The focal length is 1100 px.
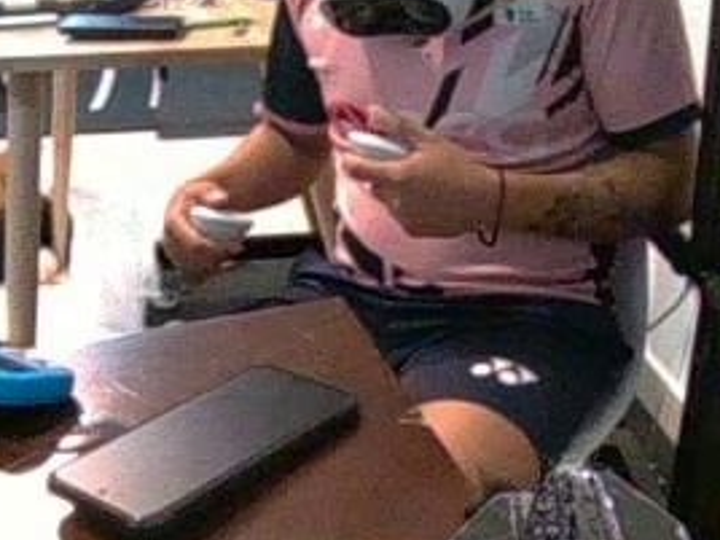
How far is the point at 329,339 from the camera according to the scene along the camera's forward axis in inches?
26.53

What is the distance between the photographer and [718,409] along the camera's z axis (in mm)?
1017

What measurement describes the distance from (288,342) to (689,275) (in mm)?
541

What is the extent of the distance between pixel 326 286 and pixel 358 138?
0.604 feet

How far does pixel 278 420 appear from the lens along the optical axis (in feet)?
1.861

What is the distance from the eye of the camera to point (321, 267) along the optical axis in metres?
1.149

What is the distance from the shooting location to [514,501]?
9.9 cm

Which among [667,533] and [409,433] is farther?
[409,433]

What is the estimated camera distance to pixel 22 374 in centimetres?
59.6

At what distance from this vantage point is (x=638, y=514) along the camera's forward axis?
0.090 m

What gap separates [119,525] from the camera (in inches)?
19.30

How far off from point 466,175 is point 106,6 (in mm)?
866

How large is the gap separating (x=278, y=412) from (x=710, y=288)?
55.1cm

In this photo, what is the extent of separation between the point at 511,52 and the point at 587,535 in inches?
39.01

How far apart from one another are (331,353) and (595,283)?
51.2 cm

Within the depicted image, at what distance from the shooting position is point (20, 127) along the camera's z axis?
57.16 inches

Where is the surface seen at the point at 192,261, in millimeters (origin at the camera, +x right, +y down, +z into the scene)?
(-171, -6, 1136)

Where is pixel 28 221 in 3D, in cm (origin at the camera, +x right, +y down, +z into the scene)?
(-43.1, -6.0, 145.8)

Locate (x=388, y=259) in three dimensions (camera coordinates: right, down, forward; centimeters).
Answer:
(2.9, -0.9, 108.1)
